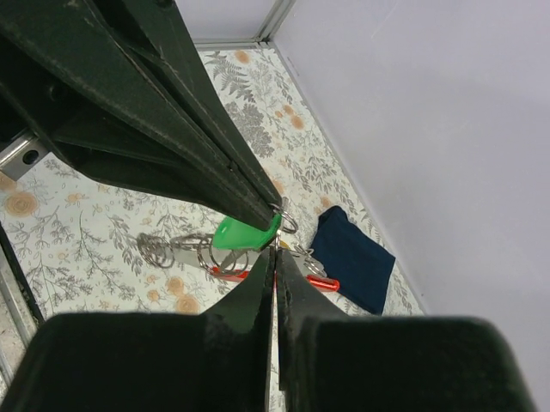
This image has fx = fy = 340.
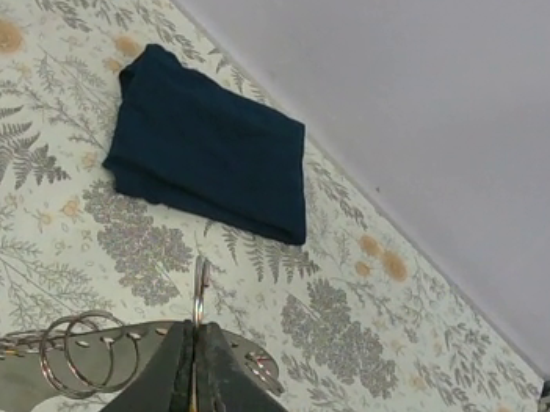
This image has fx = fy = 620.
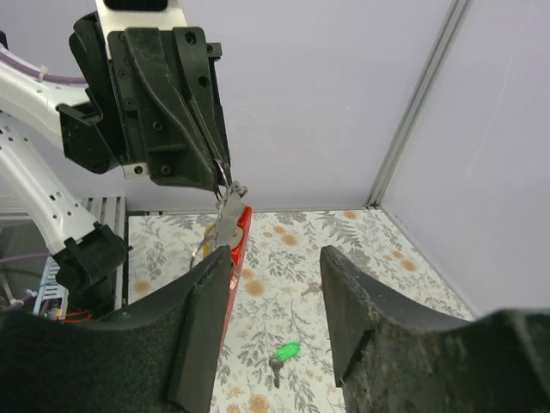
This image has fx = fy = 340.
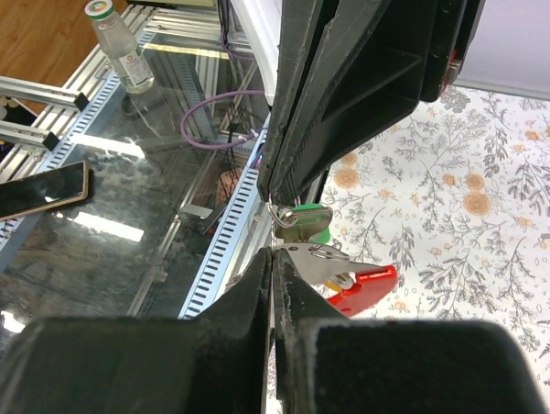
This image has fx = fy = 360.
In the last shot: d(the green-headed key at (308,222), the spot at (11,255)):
62 centimetres
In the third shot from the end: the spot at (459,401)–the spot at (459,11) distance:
42 centimetres
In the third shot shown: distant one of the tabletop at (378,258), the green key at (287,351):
the tabletop
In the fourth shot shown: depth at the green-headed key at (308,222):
16 centimetres
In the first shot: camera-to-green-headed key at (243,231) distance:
14 centimetres
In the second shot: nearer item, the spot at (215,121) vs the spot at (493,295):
the spot at (215,121)
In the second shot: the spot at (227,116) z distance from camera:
65 centimetres
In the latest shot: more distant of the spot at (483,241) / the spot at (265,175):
the spot at (483,241)
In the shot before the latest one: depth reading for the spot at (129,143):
24 centimetres
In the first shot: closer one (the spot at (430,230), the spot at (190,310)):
the spot at (190,310)
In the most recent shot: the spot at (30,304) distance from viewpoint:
53 centimetres
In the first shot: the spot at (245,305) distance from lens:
8 centimetres
